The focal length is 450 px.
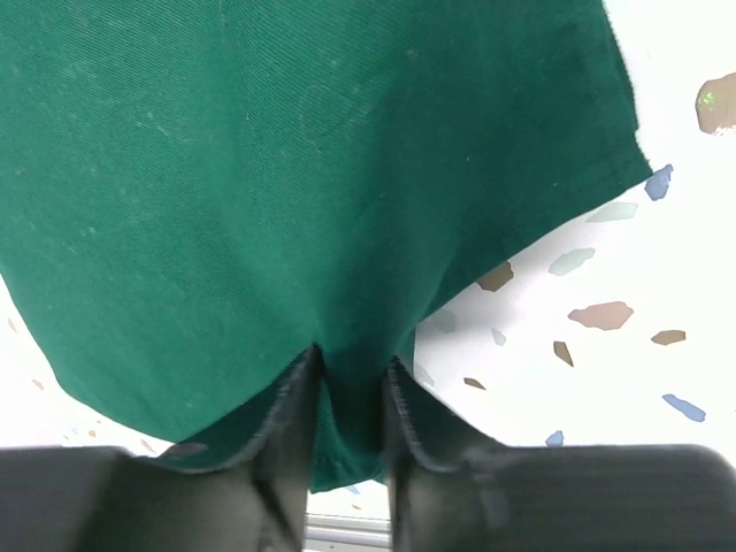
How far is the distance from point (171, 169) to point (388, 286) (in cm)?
7.6

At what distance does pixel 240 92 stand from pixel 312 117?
0.069 ft

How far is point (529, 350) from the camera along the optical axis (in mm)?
181

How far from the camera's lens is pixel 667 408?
0.168 metres

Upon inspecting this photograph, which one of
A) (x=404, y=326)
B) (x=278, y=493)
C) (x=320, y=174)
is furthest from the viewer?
(x=404, y=326)

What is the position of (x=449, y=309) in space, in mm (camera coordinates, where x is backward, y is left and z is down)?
(-189, -31, 13)

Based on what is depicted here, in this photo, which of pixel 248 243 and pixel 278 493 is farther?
pixel 248 243

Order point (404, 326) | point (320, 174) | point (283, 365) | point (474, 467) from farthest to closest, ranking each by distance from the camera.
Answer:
point (283, 365), point (404, 326), point (320, 174), point (474, 467)

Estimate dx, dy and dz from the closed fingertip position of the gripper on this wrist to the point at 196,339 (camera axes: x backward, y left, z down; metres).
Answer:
(-0.012, 0.056, -0.003)

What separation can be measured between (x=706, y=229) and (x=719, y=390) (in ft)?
0.201

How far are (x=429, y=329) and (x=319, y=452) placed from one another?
0.076 metres

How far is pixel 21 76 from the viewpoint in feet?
0.433

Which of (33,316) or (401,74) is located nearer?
(401,74)

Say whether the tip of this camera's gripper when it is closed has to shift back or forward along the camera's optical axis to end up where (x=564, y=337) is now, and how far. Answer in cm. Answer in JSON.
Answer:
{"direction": "forward", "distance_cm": 2.4}

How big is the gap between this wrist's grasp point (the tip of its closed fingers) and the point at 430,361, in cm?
6.8

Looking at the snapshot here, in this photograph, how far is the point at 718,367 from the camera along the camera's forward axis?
15.3 centimetres

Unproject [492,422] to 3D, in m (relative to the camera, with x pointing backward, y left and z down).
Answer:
(-0.206, -0.054, 0.066)

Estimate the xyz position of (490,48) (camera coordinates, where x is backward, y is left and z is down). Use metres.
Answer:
(-0.107, -0.028, -0.055)

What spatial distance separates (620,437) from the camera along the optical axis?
0.182 m

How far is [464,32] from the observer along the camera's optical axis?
3.88 inches

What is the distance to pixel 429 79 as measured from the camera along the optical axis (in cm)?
9.6

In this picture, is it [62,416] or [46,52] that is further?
[62,416]

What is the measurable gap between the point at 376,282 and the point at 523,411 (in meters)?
0.121

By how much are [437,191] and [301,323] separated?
0.057 meters

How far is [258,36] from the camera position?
9.3cm

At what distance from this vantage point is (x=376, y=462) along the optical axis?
142mm

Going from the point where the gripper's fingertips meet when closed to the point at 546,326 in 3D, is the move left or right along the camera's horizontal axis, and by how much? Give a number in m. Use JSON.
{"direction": "right", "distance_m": 0.075}
